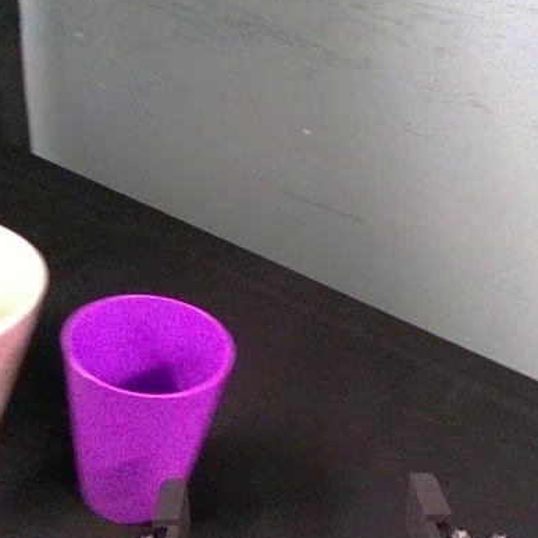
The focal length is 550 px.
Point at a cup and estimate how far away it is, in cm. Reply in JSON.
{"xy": [148, 360], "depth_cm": 24.7}
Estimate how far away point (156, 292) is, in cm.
39.7
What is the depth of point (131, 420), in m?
0.19
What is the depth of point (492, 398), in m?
0.37
